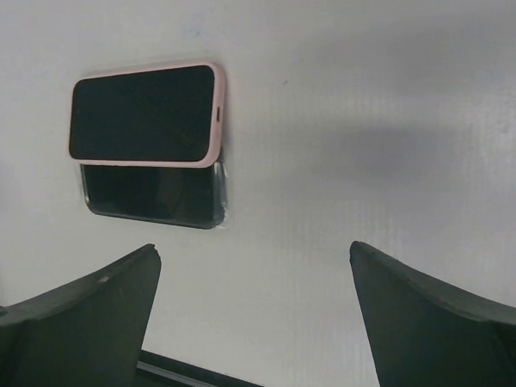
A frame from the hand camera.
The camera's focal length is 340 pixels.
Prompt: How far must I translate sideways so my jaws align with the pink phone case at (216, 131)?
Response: left 2.9 centimeters

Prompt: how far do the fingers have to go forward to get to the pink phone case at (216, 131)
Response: approx. 11.6 centimeters

